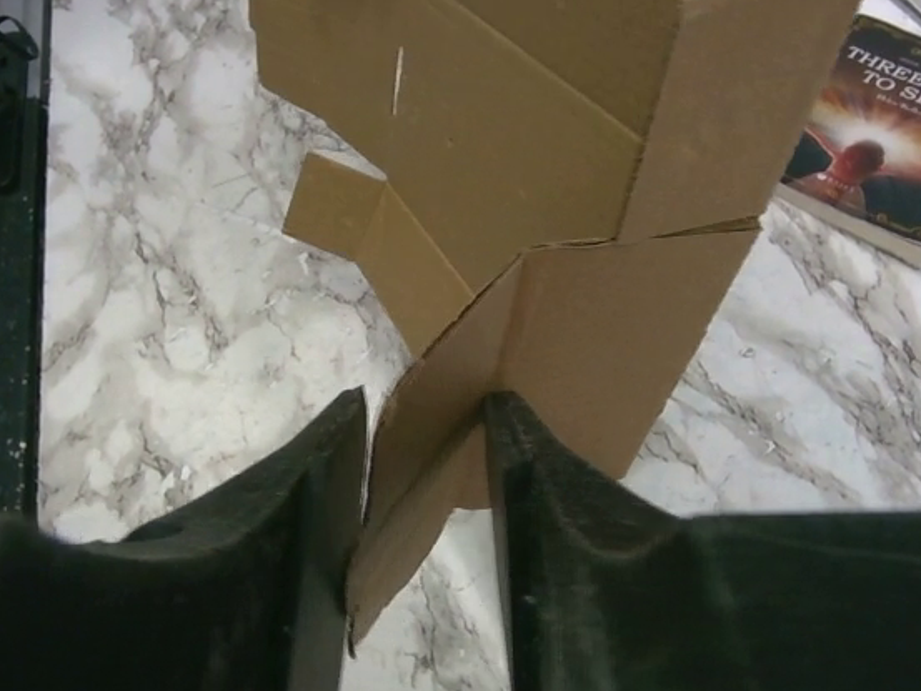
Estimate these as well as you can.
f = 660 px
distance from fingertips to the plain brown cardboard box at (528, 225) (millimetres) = 88
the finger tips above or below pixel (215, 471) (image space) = above
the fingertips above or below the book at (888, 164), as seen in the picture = below
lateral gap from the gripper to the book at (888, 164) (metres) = right: 0.30
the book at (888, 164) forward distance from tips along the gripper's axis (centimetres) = 28
